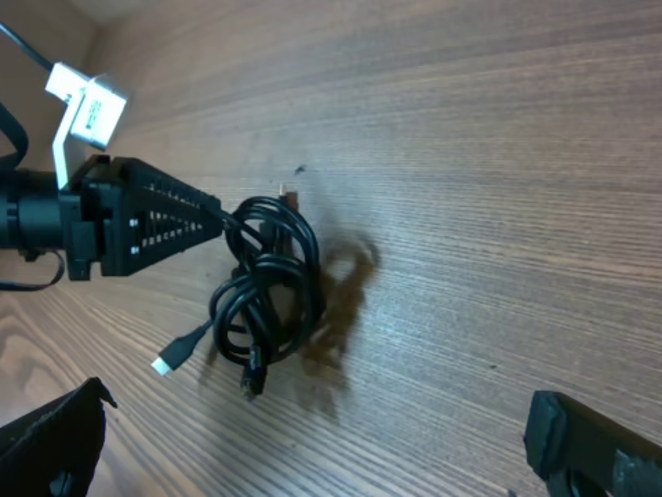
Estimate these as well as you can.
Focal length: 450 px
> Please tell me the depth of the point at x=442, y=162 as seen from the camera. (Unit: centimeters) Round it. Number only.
32
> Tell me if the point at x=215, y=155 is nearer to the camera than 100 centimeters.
Yep.
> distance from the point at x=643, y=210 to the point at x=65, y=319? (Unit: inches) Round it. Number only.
24
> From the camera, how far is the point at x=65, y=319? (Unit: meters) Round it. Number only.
0.57
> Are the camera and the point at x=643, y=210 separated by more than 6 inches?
Yep.
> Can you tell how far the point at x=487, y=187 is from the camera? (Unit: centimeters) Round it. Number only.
29
